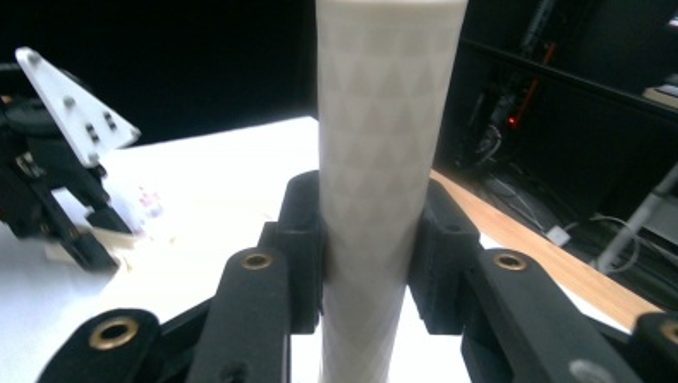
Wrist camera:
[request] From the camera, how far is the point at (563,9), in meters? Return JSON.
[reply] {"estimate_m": 1.644}
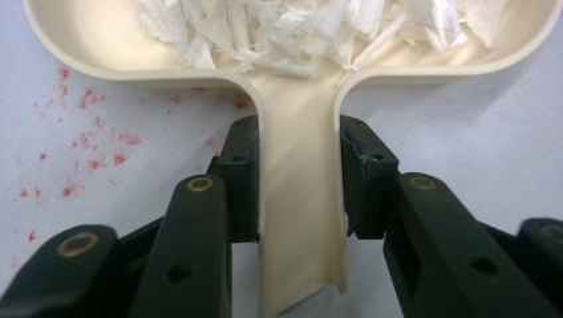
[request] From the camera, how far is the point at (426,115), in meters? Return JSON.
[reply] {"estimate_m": 0.112}
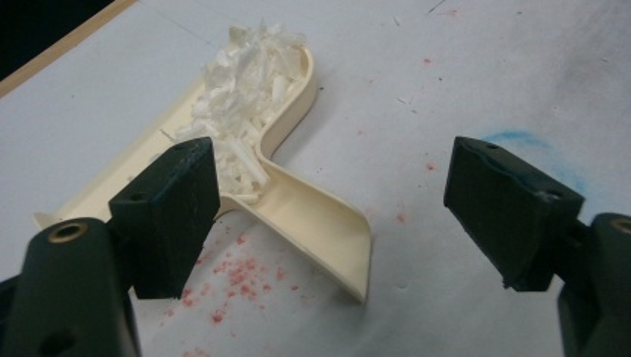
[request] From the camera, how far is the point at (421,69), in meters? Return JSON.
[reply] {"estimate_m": 0.185}
